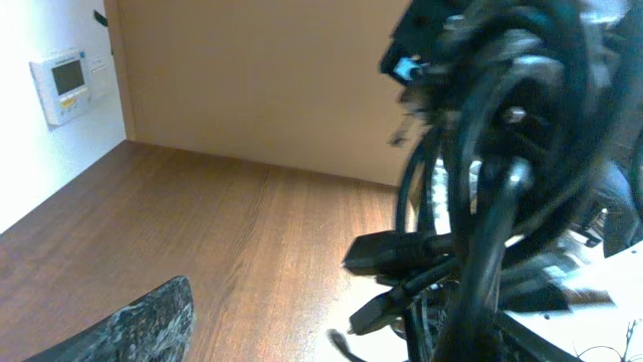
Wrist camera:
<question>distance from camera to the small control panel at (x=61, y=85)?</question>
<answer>About 636 mm.</answer>
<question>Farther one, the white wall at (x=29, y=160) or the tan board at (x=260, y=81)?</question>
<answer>The tan board.</answer>
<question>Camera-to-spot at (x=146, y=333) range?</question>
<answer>About 69 mm.</answer>
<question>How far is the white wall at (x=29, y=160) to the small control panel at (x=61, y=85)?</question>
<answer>About 156 mm.</answer>
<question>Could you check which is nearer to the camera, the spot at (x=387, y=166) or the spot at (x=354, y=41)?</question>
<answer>The spot at (x=354, y=41).</answer>
